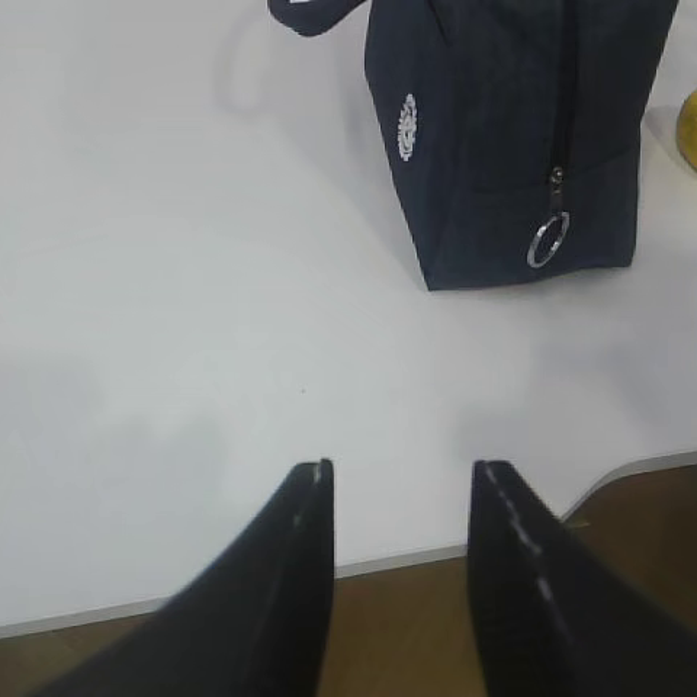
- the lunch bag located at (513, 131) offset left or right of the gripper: right 5cm
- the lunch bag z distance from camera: 31cm
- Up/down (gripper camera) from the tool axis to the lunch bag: up
